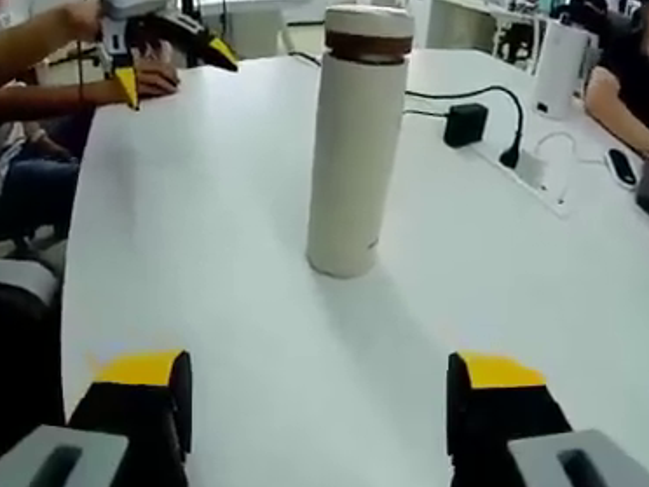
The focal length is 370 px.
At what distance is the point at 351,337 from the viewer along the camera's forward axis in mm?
293

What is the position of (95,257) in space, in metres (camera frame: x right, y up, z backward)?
(-0.234, -0.022, -0.326)

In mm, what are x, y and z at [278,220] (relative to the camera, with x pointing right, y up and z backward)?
(-49, 24, -390)

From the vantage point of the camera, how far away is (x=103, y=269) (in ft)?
1.036

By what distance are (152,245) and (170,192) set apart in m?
0.091

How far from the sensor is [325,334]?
294 millimetres

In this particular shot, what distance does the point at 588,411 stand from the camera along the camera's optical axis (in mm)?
230

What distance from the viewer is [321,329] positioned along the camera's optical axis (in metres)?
0.298

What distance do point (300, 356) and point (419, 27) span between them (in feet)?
13.576

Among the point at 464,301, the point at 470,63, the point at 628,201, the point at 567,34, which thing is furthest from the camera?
the point at 470,63

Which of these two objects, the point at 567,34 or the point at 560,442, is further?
the point at 567,34

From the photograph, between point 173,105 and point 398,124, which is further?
point 173,105

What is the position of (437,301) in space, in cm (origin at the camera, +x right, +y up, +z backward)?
(10.1, -5.4, -32.2)

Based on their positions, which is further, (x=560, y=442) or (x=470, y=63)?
(x=470, y=63)

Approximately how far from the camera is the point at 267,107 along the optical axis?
0.609 meters

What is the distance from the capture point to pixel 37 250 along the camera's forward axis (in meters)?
1.018

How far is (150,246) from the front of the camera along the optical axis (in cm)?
34.7

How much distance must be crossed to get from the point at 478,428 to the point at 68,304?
1.116ft

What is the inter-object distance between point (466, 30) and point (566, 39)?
3511 millimetres

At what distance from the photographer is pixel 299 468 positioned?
0.705 ft

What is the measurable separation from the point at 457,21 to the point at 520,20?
71.5cm

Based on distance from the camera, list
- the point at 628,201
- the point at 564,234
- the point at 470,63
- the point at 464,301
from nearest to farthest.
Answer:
the point at 464,301, the point at 564,234, the point at 628,201, the point at 470,63

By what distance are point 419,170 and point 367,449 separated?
1.195 feet
